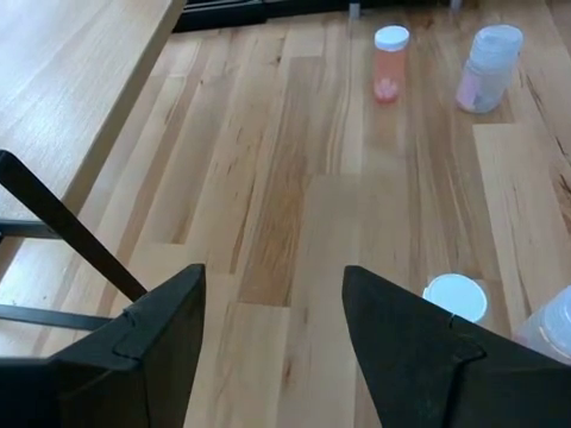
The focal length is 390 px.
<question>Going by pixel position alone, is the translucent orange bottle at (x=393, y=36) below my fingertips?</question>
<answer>No</answer>
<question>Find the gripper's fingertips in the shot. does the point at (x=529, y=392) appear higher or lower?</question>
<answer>Lower</answer>
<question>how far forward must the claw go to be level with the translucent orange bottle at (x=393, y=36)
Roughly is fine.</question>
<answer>Around 24 cm</answer>
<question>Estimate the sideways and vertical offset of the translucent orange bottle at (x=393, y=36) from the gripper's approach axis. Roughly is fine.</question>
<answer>Right by 11 cm; up by 9 cm</answer>
